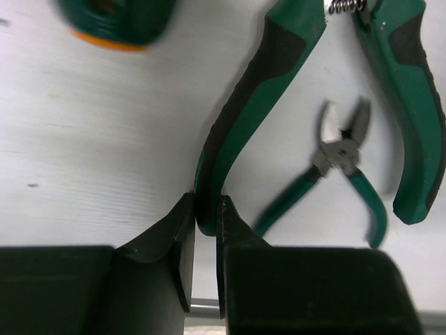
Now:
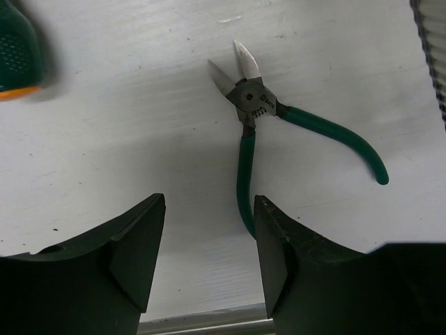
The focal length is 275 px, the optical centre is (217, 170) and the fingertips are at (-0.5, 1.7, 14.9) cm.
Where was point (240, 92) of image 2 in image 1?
[338, 145]
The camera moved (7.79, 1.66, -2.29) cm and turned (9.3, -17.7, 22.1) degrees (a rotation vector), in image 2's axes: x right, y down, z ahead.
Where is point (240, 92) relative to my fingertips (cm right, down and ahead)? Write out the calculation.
Same point in image 1: (338, 145)
Lens distortion: small
With the camera's turn undone = (338, 145) rotated by (-9.3, 17.7, -22.1) degrees = (439, 118)
Disparity in x = 439 - 240 = 199 px
Pixels from centre = 439 - 217 = 222 px
Depth = (focal length · move right - pixels from centre · move ahead) / disparity = (275 · 7.79 - 222 · (-2.29)) / 199 = (2142.25 - (-508.38)) / 199 = 2650.63 / 199 = 13.3 cm
Right of the camera = (x - centre x) · depth / focal length = (240 - 217) · 13.3 / 275 = 1.1 cm
Down from the camera = (y - centre y) · depth / focal length = (92 - 170) · 13.3 / 275 = -3.8 cm
Offset = (right, down, depth) - fingertips = (1.1, -3.8, 13.3) - (-0.5, 1.7, 14.9) = (1.6, -5.5, -1.6) cm
Would the fingertips close on that exact spot? no
